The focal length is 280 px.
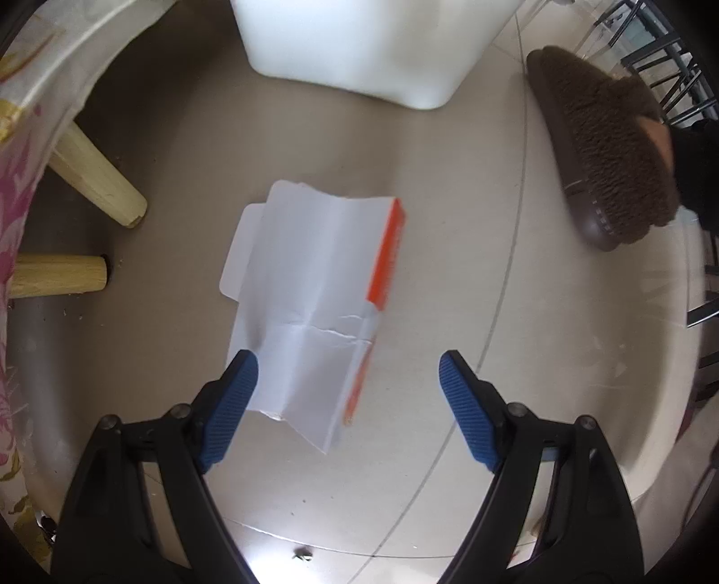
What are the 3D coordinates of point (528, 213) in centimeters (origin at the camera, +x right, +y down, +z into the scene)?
(15.4, -5.9, 19.3)

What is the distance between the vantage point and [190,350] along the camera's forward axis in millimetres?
150

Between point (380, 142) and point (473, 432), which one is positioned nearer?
point (473, 432)

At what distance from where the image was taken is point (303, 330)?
15.9 centimetres

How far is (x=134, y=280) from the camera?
5.85 inches

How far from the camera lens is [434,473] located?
0.524ft

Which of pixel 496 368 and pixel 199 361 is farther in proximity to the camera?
pixel 496 368

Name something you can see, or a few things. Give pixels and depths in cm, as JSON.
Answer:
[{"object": "floor", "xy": [450, 270], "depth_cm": 17.7}, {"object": "flattened carton", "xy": [315, 297], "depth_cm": 16.1}, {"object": "bin", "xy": [360, 45], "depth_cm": 12.1}]

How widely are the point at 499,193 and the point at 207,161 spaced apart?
223 millimetres

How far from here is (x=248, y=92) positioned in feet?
0.564

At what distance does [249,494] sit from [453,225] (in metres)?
0.240

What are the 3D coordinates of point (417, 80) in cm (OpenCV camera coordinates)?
(4.6, -13.3, 14.1)

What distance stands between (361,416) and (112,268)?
0.204 m

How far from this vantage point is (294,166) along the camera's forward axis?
0.557ft

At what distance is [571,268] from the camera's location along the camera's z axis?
0.636 feet

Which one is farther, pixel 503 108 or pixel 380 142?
pixel 503 108

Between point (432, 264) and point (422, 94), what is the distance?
12.1 cm

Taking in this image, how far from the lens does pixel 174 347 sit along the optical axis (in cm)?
14.9
